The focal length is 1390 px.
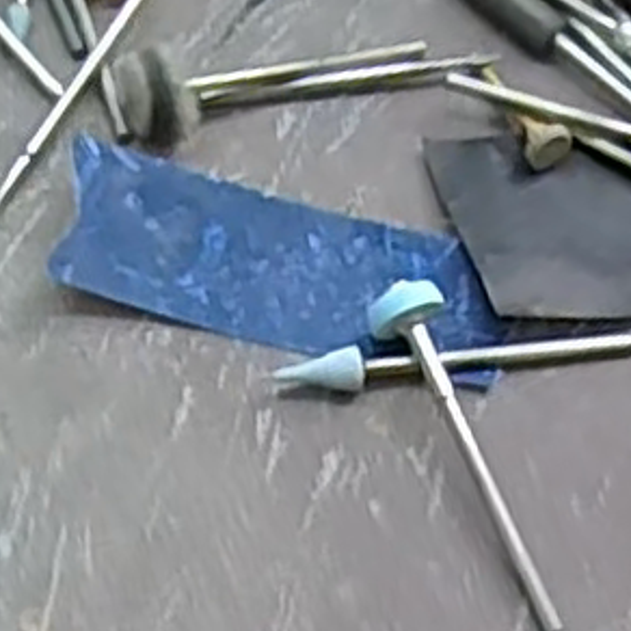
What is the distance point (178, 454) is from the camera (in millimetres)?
174

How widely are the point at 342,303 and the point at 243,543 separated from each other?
35 mm

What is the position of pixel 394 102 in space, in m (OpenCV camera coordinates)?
(0.011, -0.031, 0.201)

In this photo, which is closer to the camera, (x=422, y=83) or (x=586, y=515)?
(x=586, y=515)

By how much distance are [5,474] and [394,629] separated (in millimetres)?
51

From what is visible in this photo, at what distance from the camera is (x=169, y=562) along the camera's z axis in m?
0.168

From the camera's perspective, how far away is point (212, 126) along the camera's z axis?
0.648ft

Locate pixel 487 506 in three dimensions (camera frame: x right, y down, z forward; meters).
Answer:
(0.021, 0.024, 0.170)

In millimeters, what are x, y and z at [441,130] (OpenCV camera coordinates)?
(18, -26, 198)

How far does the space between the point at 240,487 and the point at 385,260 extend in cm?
3.7

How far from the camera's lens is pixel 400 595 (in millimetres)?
168

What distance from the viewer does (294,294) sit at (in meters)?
0.185

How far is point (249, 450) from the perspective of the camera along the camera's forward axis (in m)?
0.175

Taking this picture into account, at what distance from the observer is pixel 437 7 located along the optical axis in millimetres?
208

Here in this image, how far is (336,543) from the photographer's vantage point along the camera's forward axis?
0.170m

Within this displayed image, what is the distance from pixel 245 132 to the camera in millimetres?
197

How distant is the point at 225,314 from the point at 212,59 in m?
0.042

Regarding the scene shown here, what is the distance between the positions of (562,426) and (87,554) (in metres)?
0.062

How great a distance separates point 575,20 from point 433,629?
0.304 feet
